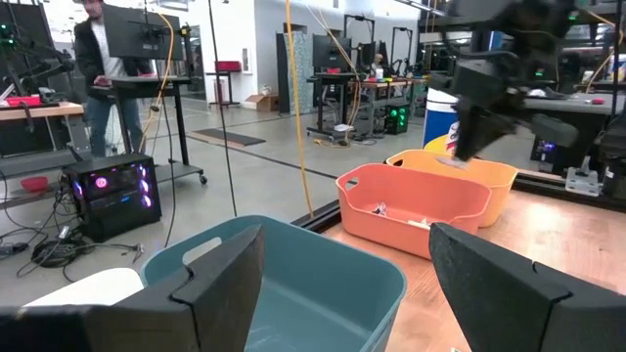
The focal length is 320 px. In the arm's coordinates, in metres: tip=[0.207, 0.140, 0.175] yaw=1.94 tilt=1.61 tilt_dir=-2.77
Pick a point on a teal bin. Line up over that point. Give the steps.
Teal bin: at (292, 284)
Where the gripper would land: below the image
Error right in the image ≈ -0.033 m
Error up in the image ≈ 0.196 m
Image right, in the arm's axes = (cos(yaw), sin(yaw)) = (cos(1.94), sin(1.94)) = (-0.361, 0.933)
Image up, in the arm's axes = (-sin(yaw), cos(yaw)) = (-0.933, -0.361)
Move = error right · image right + error up · image up = -0.033 · (-0.361, 0.933) + 0.196 · (-0.933, -0.361) = (-0.171, -0.102) m
Target = tip + move = (0.207, 0.140) + (-0.171, -0.102) = (0.036, 0.038) m
Distance to move = √((-0.171)² + (-0.102)²) = 0.199 m
Lined up to begin with (within 0.02 m)? 0.199 ≥ 0.02, so no
